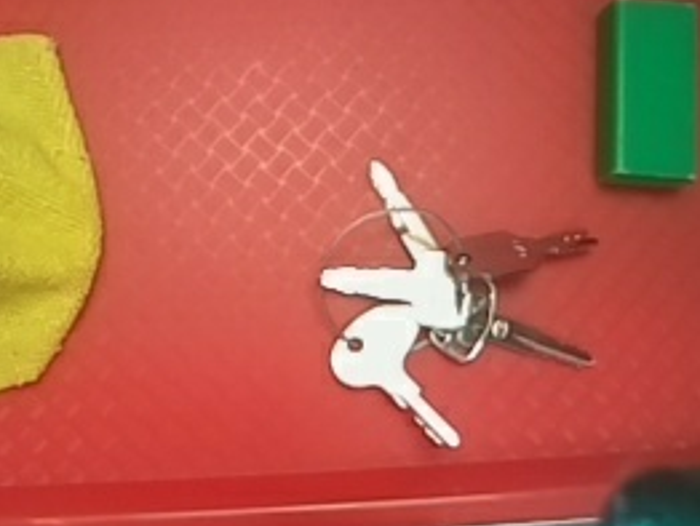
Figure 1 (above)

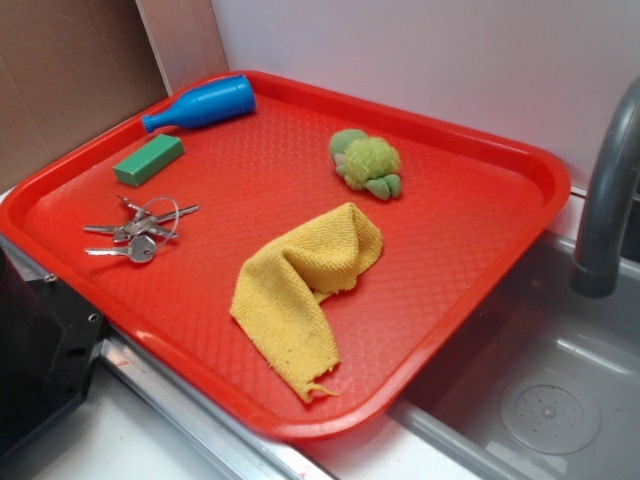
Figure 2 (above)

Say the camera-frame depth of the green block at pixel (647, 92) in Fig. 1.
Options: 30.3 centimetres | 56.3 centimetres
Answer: 30.3 centimetres
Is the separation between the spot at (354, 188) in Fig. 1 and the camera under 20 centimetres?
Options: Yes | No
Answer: No
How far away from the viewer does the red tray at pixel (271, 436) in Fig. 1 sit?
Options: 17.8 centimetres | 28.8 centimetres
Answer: 28.8 centimetres
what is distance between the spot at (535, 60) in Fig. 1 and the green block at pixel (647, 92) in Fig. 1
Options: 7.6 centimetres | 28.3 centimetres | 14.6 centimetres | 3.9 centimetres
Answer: 3.9 centimetres
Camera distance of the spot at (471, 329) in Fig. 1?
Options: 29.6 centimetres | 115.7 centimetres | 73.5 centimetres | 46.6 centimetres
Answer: 29.6 centimetres
